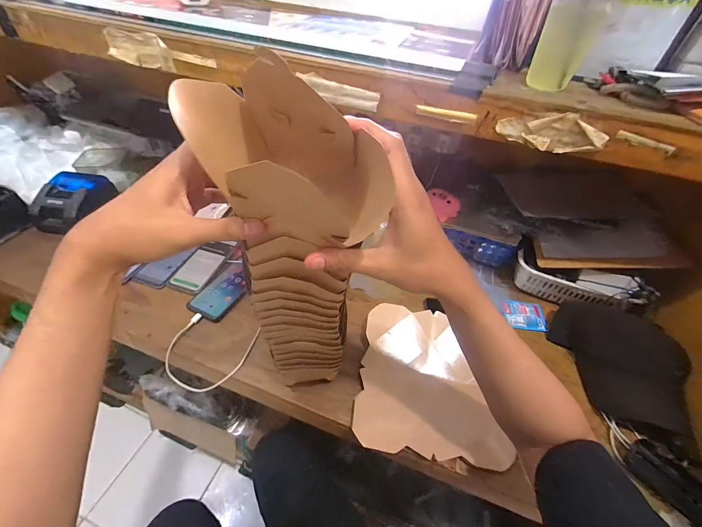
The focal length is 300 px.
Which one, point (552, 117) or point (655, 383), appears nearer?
point (552, 117)

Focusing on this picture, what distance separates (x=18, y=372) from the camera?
19.7cm

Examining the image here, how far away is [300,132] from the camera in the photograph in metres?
0.270

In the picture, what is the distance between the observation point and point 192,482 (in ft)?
3.506

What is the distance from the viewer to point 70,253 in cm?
21.2

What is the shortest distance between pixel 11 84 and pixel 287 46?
115.4 cm

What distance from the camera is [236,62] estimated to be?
1.718ft

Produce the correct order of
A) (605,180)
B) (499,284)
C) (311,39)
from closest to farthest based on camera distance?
1. (605,180)
2. (311,39)
3. (499,284)

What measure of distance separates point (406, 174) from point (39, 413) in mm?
306

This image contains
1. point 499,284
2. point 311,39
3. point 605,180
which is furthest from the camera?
point 499,284

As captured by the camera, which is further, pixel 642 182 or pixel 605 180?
pixel 605 180

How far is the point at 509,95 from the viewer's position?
0.436 meters

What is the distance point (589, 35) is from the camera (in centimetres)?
41.3

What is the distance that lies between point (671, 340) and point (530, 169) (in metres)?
0.404

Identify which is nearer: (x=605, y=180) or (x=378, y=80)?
(x=378, y=80)

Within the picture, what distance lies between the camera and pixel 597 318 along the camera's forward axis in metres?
0.613

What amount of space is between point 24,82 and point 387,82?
4.428ft

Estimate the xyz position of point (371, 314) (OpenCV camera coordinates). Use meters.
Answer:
(0.039, 0.096, 0.563)

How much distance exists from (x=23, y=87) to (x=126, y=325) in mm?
1123

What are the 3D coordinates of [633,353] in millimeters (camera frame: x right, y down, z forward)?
(545, 174, 583)

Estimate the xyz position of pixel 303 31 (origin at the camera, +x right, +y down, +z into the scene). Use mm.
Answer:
(-101, -492, 641)

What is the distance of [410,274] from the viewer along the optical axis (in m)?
0.252

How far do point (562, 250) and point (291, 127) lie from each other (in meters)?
0.690
